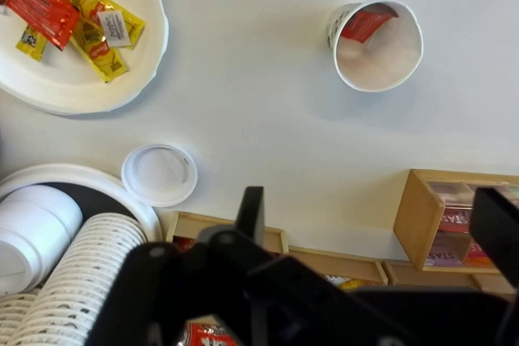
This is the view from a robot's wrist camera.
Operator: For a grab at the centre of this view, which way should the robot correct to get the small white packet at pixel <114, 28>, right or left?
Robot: left
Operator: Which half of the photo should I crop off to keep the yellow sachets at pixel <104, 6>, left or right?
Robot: right
